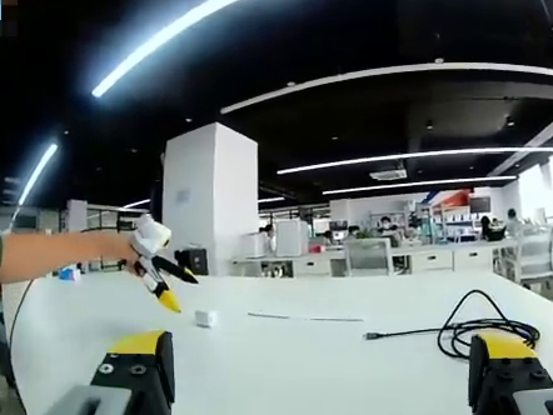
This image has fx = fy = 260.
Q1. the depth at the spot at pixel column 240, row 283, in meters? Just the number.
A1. 1.216

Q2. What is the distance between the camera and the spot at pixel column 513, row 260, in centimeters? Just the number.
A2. 168.9

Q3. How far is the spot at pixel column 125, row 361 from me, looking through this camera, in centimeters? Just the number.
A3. 7.9

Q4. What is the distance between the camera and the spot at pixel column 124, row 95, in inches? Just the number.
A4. 113.8

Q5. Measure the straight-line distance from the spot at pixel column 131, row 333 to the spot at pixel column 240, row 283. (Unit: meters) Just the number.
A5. 0.762

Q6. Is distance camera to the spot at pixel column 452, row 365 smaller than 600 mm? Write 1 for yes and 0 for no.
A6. 1

